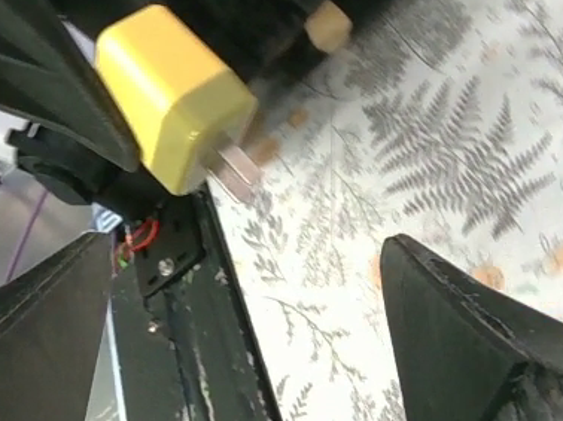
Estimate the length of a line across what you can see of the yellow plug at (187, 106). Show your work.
Physical size: about 3.6 cm
Edges: (134, 132), (240, 81)
Apparent size = sqrt((240 - 134)^2 + (132 - 81)^2) = 118 px
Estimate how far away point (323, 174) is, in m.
0.486
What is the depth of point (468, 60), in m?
0.448
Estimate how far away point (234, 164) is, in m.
0.197
